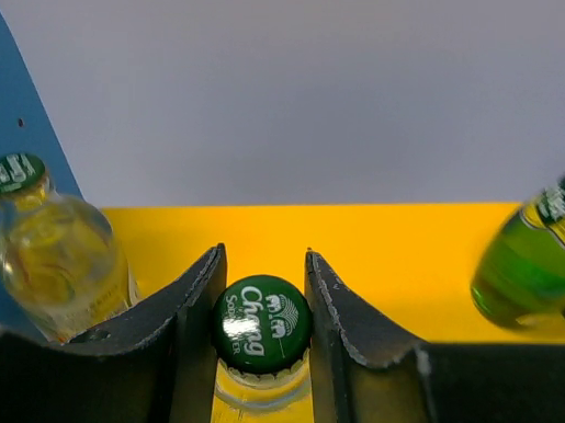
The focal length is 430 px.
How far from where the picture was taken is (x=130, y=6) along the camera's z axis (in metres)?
0.421

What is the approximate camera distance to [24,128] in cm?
27.7

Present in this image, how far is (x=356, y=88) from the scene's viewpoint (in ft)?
1.655

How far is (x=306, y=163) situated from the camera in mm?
590

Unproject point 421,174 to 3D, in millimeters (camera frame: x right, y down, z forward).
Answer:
(201, -53, 616)

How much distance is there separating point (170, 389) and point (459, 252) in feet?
1.187

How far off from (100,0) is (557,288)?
0.464 metres

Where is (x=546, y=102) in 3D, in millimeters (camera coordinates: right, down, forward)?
(333, -137, 532)

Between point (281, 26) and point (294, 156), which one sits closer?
point (281, 26)

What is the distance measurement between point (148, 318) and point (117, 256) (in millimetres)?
179

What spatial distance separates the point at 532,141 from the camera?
22.80 inches

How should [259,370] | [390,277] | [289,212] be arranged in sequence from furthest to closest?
[289,212] → [390,277] → [259,370]

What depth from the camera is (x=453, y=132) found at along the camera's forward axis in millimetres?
561

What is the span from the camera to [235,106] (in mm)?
515

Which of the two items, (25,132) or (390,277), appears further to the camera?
(390,277)

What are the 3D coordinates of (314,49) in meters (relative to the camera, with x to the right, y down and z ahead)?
(0.035, -0.176, 0.465)

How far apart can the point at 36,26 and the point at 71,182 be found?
19.6 centimetres

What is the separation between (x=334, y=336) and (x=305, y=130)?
0.486m

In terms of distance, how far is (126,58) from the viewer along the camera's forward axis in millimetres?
462

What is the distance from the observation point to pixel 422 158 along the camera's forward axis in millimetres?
593

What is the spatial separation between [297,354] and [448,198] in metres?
0.605

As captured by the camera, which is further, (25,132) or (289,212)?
(289,212)

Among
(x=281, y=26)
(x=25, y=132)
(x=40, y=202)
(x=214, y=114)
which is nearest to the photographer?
(x=40, y=202)
